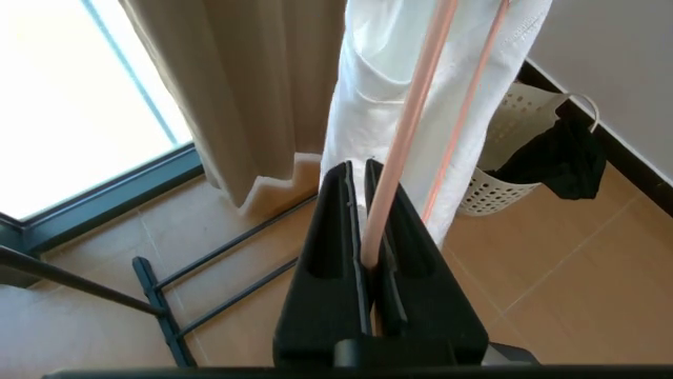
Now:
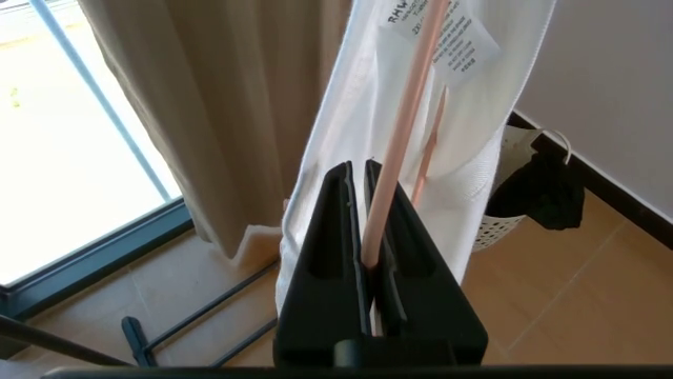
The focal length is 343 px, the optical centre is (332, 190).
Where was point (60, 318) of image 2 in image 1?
[73, 254]
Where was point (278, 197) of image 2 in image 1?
[290, 150]
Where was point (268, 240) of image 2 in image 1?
[277, 192]
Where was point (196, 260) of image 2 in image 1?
[204, 206]
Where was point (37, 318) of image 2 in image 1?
[51, 252]
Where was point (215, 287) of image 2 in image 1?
[223, 234]
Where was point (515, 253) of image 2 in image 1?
[524, 219]
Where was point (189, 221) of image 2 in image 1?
[200, 167]
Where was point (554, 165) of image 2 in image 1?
[578, 133]
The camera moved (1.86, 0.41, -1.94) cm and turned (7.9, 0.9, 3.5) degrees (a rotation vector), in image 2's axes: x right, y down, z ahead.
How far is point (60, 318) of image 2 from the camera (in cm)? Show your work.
In image 1: (73, 254)
Lens distortion: small
Corrected for the turn = (73, 254) rotated by (-7.9, -0.9, -3.5) degrees = (60, 323)
Parallax in y = 323 - 318 = 5 px, too small to triangulate
Depth: about 107.9 cm
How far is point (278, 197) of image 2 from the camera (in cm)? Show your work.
In image 1: (290, 150)
Lens distortion: small
Corrected for the turn = (290, 150) rotated by (-7.9, -0.9, -3.5) degrees = (284, 200)
Parallax in x = 284 - 278 = 6 px, too small to triangulate
Depth: about 108.8 cm
